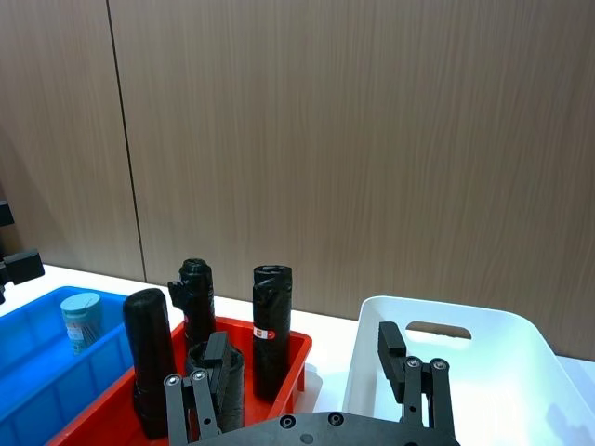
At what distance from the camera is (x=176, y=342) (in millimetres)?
465

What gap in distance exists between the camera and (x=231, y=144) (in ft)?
1.955

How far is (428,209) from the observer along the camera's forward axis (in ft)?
1.746

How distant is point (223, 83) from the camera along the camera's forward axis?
566 millimetres

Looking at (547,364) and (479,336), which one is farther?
(479,336)

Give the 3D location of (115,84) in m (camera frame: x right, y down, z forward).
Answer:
(-0.309, -0.240, 0.624)

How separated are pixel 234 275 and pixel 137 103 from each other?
0.346 m

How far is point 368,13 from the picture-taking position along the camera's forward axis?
467mm

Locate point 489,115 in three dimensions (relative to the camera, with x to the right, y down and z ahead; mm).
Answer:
(246, -137, 462)

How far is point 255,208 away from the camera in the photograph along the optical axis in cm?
62.2

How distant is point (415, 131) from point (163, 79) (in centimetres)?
40.7

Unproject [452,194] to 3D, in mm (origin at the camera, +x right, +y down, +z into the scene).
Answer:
(220, -41, 513)

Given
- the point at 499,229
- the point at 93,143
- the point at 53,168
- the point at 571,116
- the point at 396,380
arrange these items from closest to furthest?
the point at 396,380 → the point at 571,116 → the point at 499,229 → the point at 93,143 → the point at 53,168

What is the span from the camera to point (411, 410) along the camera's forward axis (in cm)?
12.7

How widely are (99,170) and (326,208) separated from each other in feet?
1.454

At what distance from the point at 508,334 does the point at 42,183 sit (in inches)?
33.91

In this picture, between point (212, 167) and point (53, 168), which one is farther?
point (53, 168)

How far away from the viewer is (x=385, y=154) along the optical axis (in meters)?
0.524

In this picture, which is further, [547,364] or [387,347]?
[547,364]

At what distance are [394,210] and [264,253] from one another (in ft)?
0.776

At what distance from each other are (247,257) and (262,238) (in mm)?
51

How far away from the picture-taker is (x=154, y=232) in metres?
0.701

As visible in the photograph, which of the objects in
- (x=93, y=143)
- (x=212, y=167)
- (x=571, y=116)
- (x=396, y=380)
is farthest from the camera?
(x=93, y=143)
